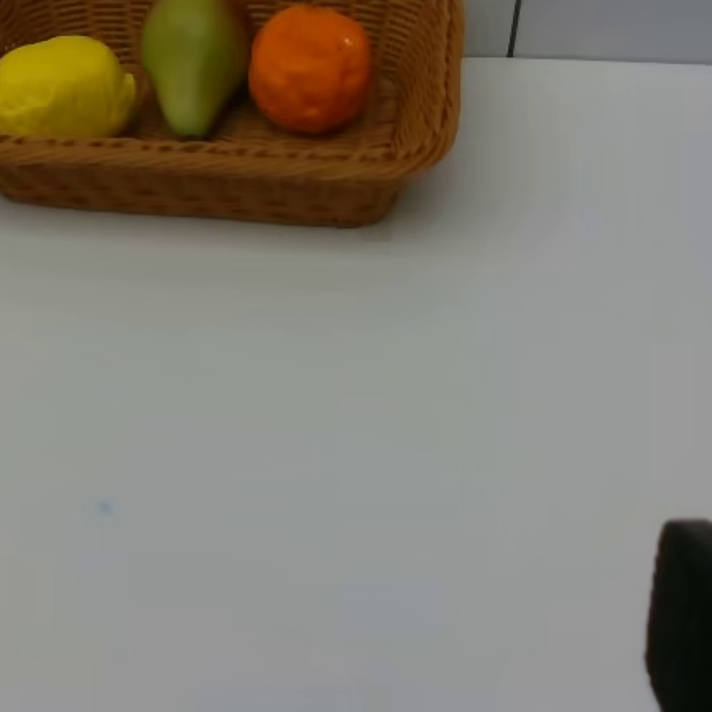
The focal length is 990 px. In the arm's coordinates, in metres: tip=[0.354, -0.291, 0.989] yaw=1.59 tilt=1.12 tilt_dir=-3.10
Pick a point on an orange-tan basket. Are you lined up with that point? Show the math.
Orange-tan basket: pixel (183, 180)
Spot straight below the gripper: below the picture
Error right in the picture ≈ -0.037 m
Error up in the picture ≈ 0.361 m
Picture right, in the arm's axes = (cos(yaw), sin(yaw)) = (cos(1.59), sin(1.59)) = (-0.019, 1.000)
Picture up, in the arm's axes = (-sin(yaw), cos(yaw)) = (-1.000, -0.019)
Move = error right × picture right + error up × picture up = -0.037 × (-0.019, 1.000) + 0.361 × (-1.000, -0.019) = (-0.360, -0.044) m
Target = tip + move = (0.354, -0.291) + (-0.360, -0.044) = (-0.006, -0.335) m
Distance to move = √((-0.360)² + (-0.044)²) = 0.363 m
Lined up (within 0.02 m)? 0.363 ≥ 0.02, so no
